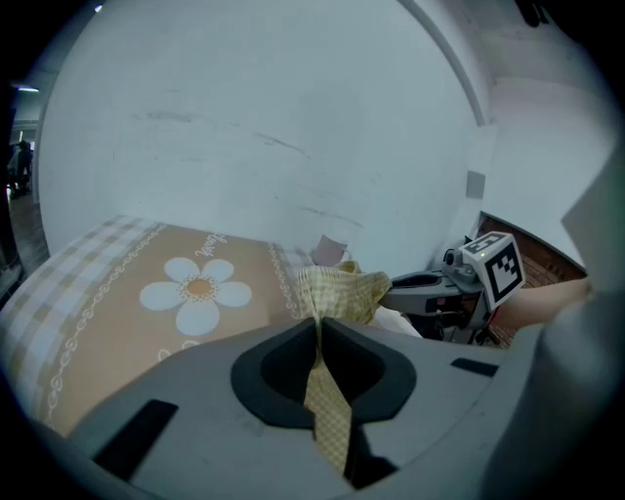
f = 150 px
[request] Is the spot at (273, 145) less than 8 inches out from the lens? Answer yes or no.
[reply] no
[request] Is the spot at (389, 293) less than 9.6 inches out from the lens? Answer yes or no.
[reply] yes
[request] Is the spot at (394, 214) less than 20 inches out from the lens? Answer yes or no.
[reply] no
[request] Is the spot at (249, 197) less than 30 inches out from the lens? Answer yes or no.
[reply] yes
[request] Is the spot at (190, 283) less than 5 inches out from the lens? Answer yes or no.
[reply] no
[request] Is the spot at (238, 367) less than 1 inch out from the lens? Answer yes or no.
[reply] no
